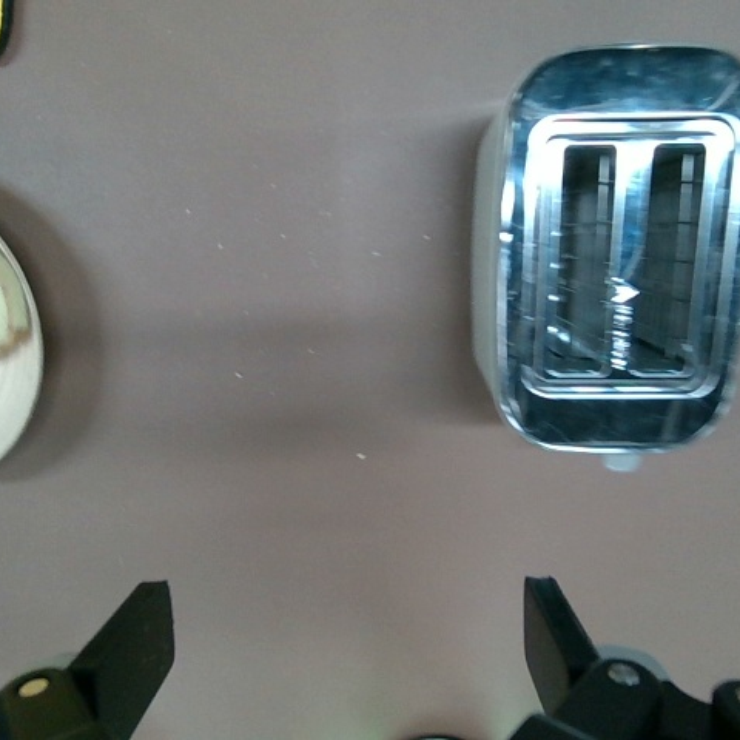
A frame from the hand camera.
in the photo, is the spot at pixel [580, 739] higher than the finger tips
No.
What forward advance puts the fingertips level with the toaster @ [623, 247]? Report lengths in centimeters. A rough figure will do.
About 21 cm.
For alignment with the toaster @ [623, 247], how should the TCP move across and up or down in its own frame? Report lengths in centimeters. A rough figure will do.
Shift 16 cm right and 11 cm up.
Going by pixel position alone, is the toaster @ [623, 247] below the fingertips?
No.
